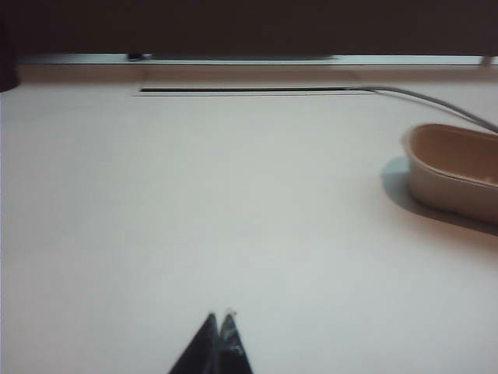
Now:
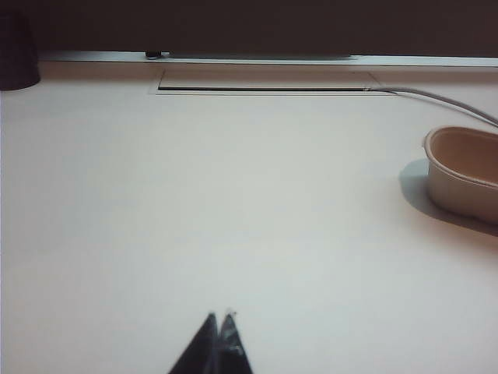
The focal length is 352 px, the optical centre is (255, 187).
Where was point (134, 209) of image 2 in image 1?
[118, 213]
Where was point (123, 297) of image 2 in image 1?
[109, 300]
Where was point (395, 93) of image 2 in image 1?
[376, 91]
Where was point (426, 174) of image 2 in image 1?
[406, 170]
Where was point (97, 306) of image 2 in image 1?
[83, 310]
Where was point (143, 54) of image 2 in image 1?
[124, 55]
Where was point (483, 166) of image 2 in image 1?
[461, 161]
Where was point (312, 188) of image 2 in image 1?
[296, 187]
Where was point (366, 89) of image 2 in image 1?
[348, 88]
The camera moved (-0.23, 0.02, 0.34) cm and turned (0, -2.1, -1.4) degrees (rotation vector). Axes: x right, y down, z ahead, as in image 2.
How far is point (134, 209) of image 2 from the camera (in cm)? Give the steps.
Same point in image 1: (118, 213)
Lens distortion: small
Without the rotation = (118, 213) rotated by (0, 2.1, 1.4) degrees = (132, 209)
Disparity in x = 132 - 134 = -2 px, too small to triangulate
Depth ≈ 31.4 cm
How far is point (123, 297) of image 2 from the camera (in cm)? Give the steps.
Same point in image 1: (109, 300)
Lens distortion: small
Without the rotation = (109, 300) rotated by (0, 2.1, 1.4) degrees = (121, 295)
Disparity in x = 121 - 123 = -2 px, too small to triangulate
Depth ≈ 24.2 cm
